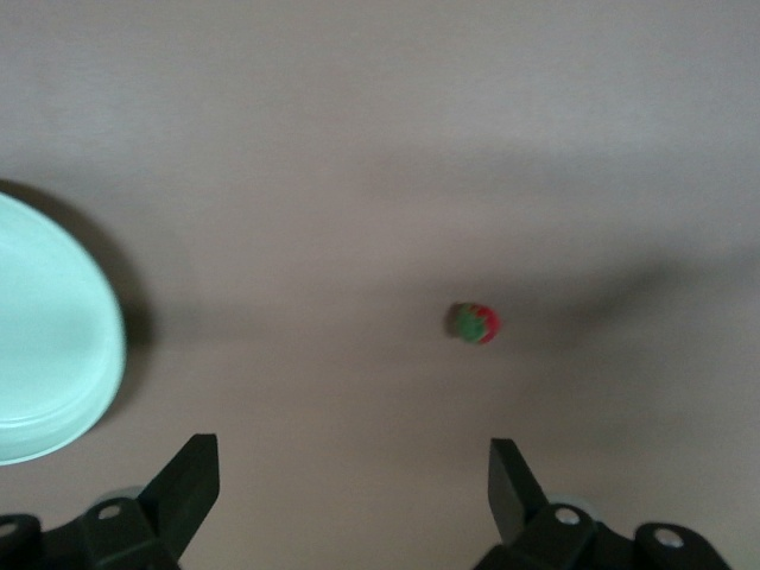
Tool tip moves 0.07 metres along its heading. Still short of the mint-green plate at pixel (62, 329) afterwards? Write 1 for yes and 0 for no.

1

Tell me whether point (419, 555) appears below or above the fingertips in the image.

Point (419, 555) appears below the fingertips in the image.

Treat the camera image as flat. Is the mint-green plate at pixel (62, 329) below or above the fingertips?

The mint-green plate at pixel (62, 329) appears above the fingertips in the camera image.

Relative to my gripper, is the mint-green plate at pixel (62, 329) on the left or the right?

It's left for the mint-green plate at pixel (62, 329).

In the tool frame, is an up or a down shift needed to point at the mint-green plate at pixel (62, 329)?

Shift up.

